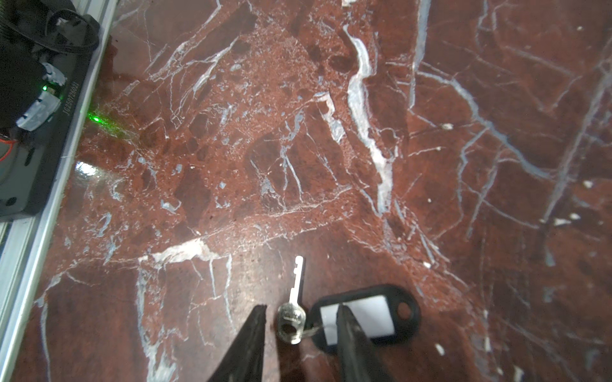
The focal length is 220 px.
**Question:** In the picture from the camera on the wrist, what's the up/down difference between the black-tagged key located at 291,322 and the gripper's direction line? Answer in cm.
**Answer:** Down 1.0 cm

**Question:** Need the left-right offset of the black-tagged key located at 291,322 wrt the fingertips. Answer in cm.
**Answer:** Left 0.2 cm

